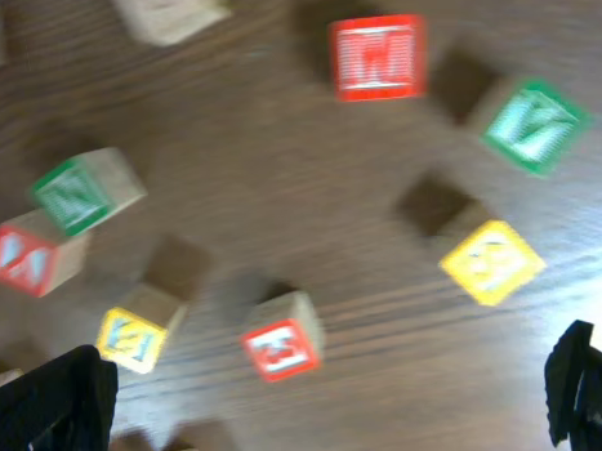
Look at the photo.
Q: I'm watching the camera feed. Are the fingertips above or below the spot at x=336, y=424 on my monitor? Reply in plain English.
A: The fingertips appear above the spot at x=336, y=424 in the camera image.
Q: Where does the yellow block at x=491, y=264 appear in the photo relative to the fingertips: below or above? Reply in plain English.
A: In the photo, the yellow block at x=491, y=264 is above the fingertips.
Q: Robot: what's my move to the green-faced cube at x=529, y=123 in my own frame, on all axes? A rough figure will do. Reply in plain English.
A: The move is 9 cm to the right, 4 cm up and 9 cm forward.
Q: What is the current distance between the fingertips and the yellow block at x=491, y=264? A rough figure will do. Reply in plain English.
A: Roughly 12 cm.
